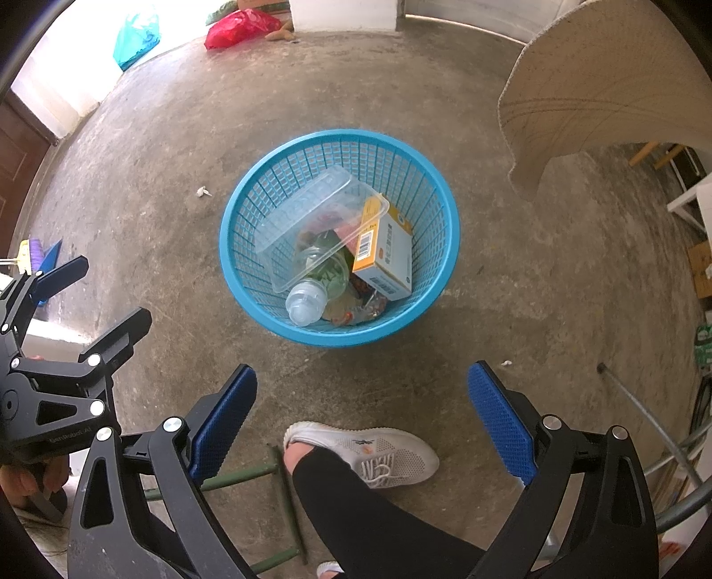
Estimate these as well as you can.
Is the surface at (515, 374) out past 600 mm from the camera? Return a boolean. False
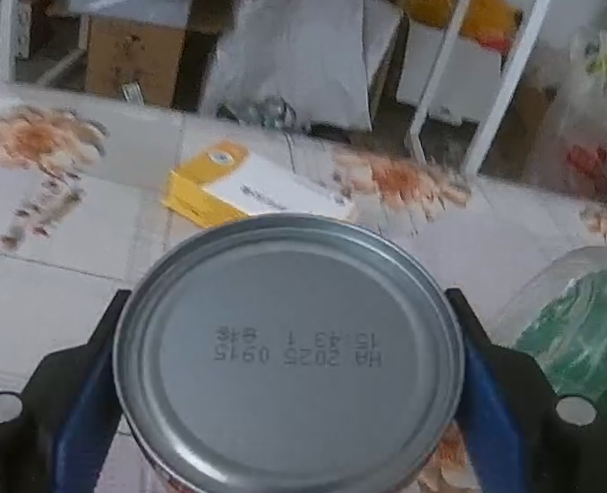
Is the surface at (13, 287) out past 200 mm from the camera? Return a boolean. True
